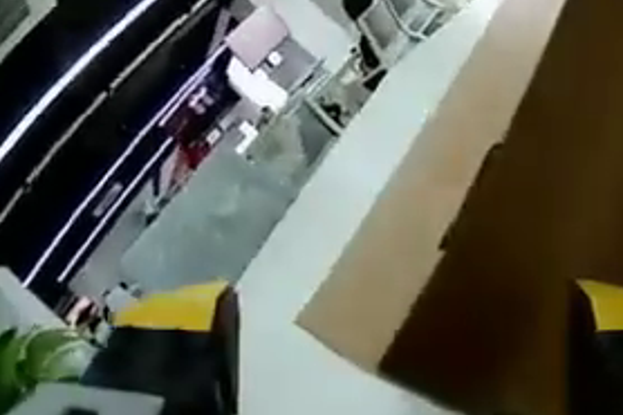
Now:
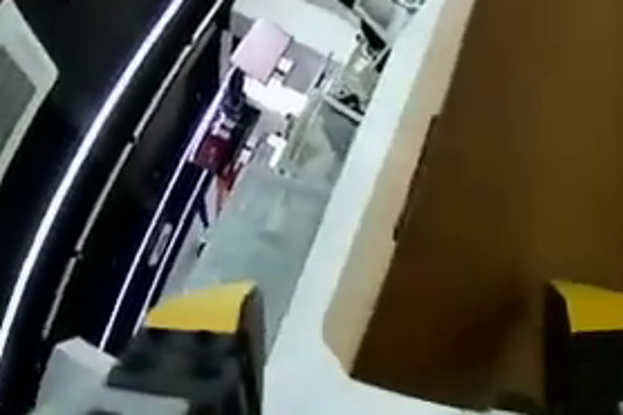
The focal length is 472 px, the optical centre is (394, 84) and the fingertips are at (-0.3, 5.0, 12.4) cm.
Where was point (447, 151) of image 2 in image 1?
[498, 178]
